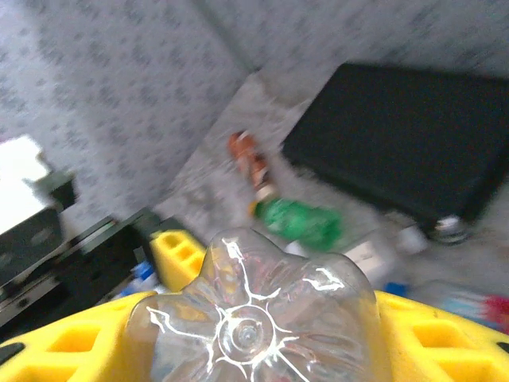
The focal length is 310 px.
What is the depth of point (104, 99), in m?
0.67
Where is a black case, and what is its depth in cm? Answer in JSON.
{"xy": [412, 139], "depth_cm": 39.2}
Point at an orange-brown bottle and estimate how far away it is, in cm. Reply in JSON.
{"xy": [251, 162], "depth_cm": 57.5}
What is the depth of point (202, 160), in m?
0.76
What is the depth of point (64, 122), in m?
0.64
